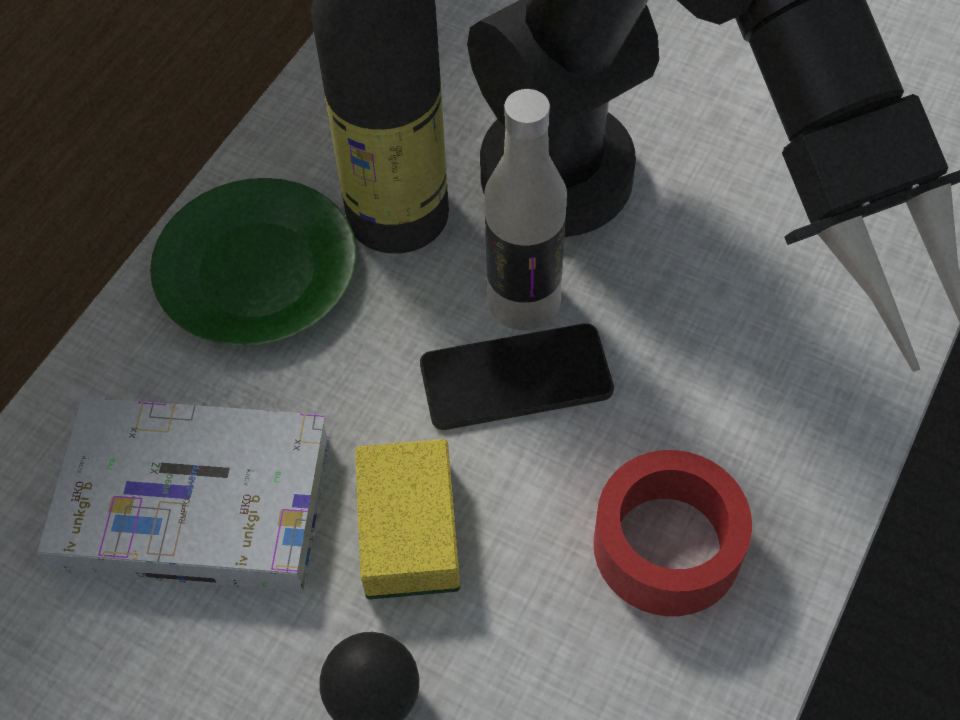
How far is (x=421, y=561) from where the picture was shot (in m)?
0.914

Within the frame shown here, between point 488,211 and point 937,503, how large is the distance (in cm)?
122.3

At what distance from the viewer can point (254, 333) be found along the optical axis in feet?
3.430

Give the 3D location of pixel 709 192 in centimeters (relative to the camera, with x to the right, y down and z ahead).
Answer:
(19.7, -14.4, 112.9)

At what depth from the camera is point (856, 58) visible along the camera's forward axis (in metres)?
0.776

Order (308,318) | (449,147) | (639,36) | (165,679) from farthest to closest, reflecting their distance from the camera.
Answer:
(449,147)
(308,318)
(639,36)
(165,679)

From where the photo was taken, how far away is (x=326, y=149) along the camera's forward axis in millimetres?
1162

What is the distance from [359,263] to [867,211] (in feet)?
1.481

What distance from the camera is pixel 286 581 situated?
93.0 centimetres

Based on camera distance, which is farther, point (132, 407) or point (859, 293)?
point (859, 293)

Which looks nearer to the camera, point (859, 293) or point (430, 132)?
point (430, 132)

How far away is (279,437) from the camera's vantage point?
38.31 inches

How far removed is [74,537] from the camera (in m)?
0.934

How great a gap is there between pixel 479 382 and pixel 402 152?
0.612ft

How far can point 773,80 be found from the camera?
80.4 cm

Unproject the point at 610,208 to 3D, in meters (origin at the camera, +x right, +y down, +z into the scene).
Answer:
(0.109, -0.126, 1.094)

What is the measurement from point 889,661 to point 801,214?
3.034 ft
